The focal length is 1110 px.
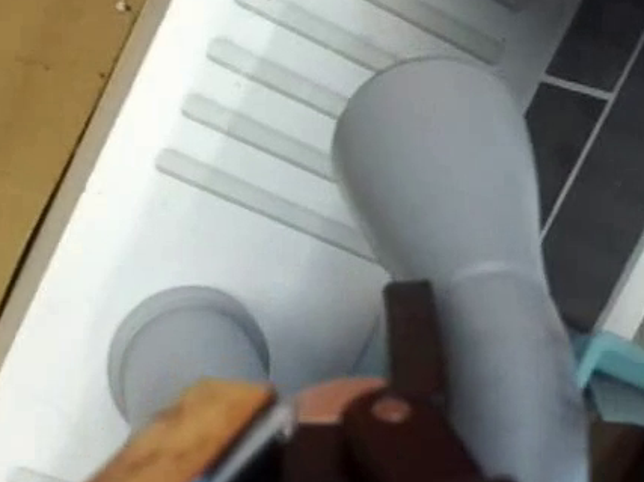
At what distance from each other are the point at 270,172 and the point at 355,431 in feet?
0.698

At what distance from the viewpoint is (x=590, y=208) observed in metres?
0.281

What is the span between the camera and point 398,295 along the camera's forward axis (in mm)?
158

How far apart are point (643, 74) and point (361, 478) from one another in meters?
0.197

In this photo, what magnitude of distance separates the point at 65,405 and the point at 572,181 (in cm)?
16.4

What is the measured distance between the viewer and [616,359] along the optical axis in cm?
18.4

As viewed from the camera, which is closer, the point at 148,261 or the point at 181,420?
the point at 181,420

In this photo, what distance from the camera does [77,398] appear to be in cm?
33.8

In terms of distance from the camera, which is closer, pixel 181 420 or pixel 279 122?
pixel 181 420

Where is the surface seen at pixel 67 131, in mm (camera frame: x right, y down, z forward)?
(-91, -40, 406)

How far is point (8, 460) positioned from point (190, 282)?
0.077 metres

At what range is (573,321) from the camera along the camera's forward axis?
0.269 m

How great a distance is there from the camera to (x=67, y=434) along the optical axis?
0.341 m

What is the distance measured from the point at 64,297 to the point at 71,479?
59 mm

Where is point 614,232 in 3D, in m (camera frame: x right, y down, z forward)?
(0.072, -0.002, 0.266)

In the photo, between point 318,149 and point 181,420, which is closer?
point 181,420

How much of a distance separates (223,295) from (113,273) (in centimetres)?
3.3

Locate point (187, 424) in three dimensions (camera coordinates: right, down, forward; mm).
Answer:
(-14, 20, 121)

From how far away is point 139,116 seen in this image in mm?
318

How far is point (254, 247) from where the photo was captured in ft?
1.094

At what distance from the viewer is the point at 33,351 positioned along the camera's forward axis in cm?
33.1
